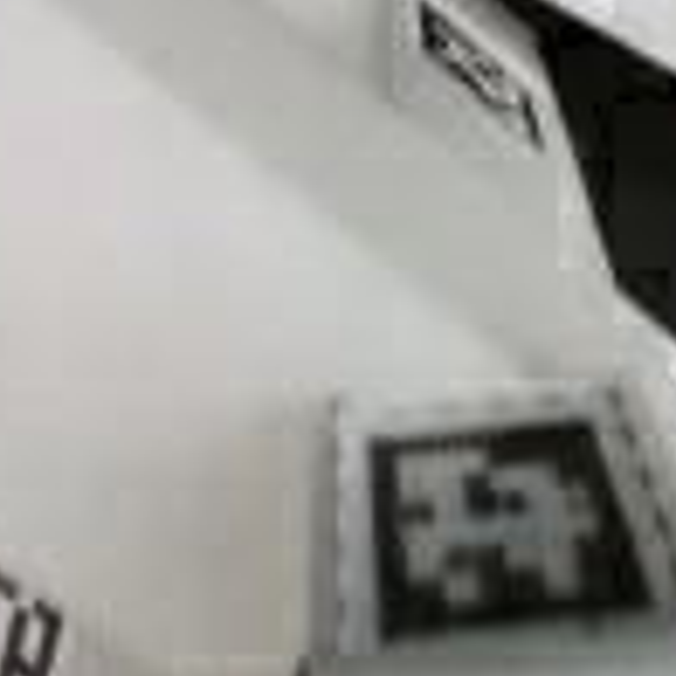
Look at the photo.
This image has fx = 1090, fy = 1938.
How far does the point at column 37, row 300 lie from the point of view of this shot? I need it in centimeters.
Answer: 11.3 centimeters.
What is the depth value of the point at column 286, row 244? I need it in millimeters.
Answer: 110 millimeters.
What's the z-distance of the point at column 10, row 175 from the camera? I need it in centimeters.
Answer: 11.1 centimeters.
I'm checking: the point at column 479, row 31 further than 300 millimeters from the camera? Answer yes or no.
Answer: No.
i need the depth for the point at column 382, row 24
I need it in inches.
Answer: 5.9 inches.
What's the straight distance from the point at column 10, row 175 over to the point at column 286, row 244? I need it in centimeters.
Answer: 2.7 centimeters.
